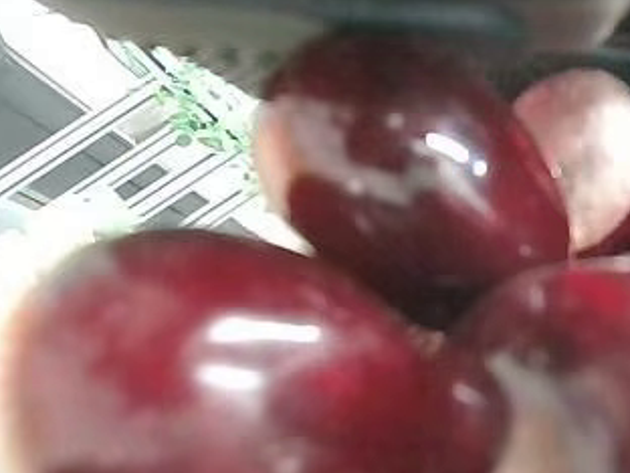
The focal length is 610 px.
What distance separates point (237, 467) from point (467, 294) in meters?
0.03

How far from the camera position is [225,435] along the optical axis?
0.204ft

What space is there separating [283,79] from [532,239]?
33 millimetres

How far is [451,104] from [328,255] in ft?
0.08

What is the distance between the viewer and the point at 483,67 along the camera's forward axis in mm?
68

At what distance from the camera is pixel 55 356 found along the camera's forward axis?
0.07 metres

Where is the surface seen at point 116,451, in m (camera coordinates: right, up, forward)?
(-0.019, -0.021, 0.064)

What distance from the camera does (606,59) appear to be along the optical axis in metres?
0.07

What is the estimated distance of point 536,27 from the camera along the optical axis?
64 millimetres

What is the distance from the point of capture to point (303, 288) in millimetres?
68

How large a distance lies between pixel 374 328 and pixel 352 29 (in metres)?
0.03

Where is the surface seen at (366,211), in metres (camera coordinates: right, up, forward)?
(0.006, 0.003, 0.070)

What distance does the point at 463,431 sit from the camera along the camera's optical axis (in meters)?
0.07

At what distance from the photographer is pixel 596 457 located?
0.06 m

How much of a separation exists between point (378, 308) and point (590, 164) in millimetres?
31

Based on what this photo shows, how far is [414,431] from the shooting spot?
2.79 inches

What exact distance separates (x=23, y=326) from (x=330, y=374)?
0.03m

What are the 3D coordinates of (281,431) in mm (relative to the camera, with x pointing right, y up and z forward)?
(-3, -20, 63)
